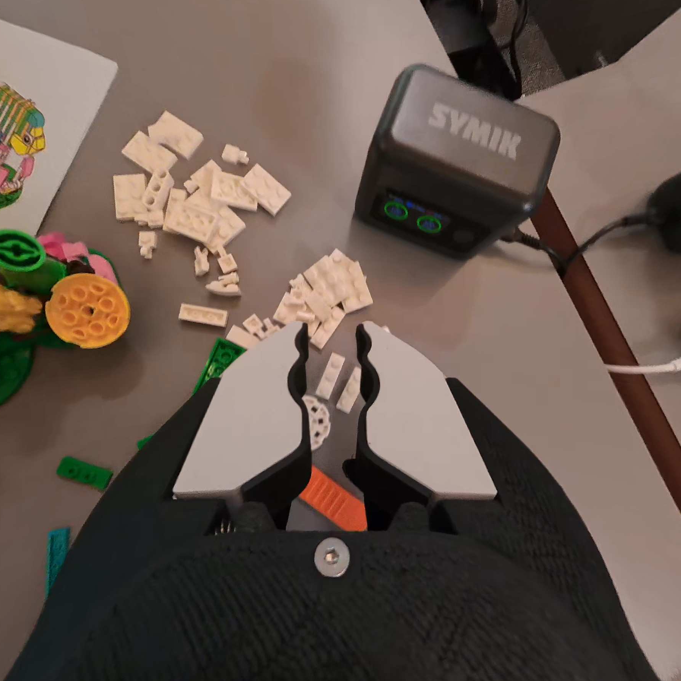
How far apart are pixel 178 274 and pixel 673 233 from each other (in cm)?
29.3

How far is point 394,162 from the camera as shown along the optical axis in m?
0.125

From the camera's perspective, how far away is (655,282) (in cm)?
19.4

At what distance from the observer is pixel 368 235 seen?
0.590 feet

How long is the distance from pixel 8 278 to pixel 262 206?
11.2 cm

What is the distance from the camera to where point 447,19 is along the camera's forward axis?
258 mm

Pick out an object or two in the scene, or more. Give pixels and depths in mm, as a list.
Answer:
- white instruction sheet (49, 98): 170 mm
- dark power box (456, 165): 124 mm
- grey table (286, 58): 187 mm
- yellow disc (87, 311): 135 mm
- half-built lego model (29, 303): 123 mm

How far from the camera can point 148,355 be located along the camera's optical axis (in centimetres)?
16.0

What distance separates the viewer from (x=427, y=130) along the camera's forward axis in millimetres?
123

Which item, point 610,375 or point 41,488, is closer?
point 41,488

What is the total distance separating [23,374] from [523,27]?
0.469 metres

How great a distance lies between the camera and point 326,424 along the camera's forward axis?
162 millimetres

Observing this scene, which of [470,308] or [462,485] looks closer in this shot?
[462,485]

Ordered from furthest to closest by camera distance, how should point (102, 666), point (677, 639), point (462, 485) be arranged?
point (677, 639)
point (462, 485)
point (102, 666)

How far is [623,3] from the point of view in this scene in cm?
19.8

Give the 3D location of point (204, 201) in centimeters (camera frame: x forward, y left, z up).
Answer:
(16.8, 7.5, 7.6)

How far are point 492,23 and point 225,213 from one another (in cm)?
34.7

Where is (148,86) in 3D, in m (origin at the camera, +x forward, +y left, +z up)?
(0.176, 0.111, 0.146)
